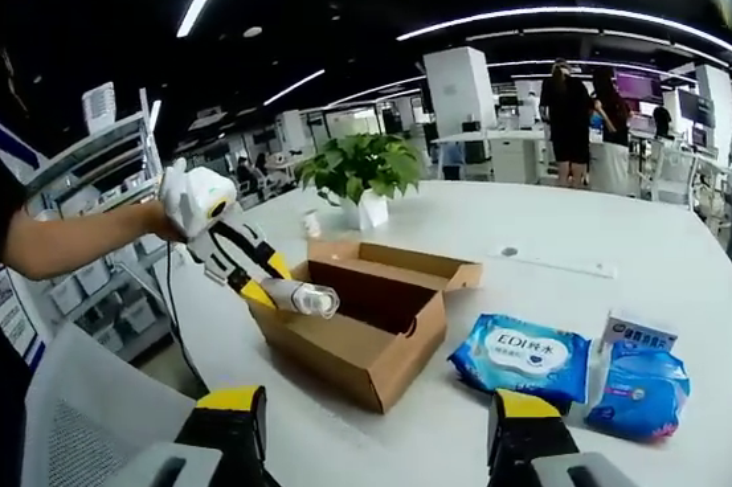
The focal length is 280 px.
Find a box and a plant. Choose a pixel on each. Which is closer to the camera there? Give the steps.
Box: pixel (371, 350), depth ≈ 41.1 cm
Plant: pixel (354, 164), depth ≈ 75.3 cm
Depths: 41.1 < 75.3
Answer: box
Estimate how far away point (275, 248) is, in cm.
91.4
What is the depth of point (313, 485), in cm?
23.1
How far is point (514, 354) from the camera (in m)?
0.294
